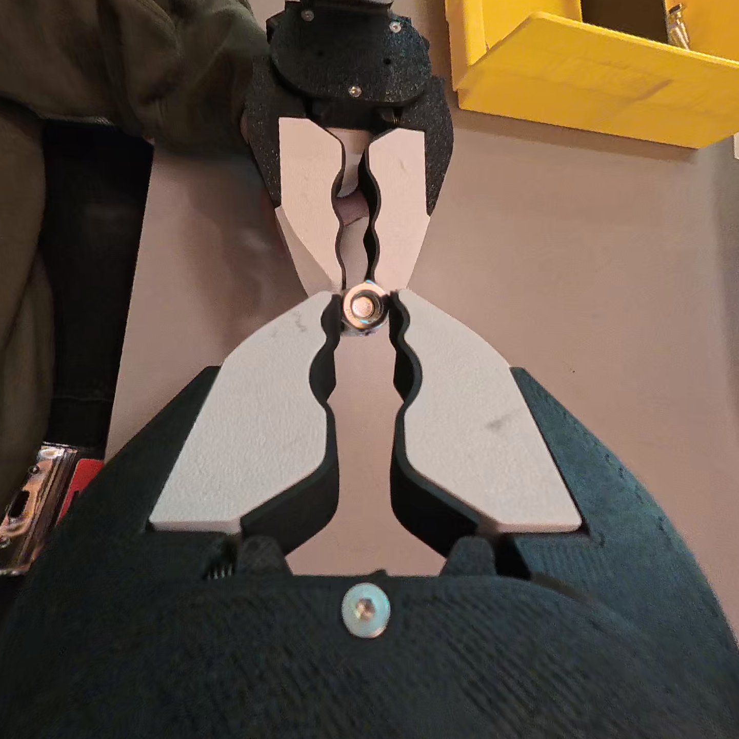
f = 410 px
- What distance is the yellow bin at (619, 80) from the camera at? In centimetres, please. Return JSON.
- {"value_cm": 28}
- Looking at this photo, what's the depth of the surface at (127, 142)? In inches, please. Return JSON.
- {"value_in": 12}
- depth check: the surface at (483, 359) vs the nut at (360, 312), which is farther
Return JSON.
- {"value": "nut at (360, 312)"}
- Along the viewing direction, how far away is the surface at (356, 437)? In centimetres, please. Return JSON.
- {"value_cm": 28}
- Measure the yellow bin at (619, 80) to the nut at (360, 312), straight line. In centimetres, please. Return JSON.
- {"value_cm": 30}
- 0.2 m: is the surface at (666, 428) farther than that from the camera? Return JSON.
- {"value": true}
